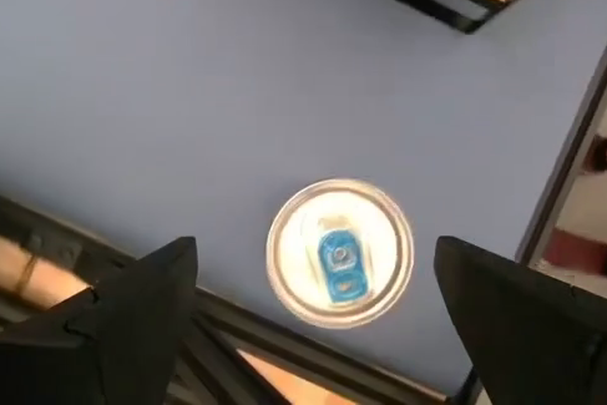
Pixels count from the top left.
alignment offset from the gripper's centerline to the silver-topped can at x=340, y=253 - Right: 3 centimetres; down: 8 centimetres.
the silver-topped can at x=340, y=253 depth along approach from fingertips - 15 centimetres.
